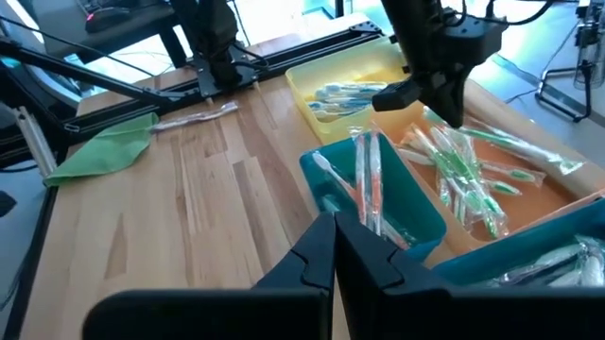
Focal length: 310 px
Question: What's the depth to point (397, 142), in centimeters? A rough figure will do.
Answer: 51 cm.

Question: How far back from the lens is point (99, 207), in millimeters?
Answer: Depth: 510 mm.

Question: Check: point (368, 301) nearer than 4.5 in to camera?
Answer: Yes

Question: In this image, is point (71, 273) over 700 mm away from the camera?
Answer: No

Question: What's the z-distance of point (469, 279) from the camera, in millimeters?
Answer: About 337 mm from the camera.

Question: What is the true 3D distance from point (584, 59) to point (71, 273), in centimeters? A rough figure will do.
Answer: Around 209 cm.

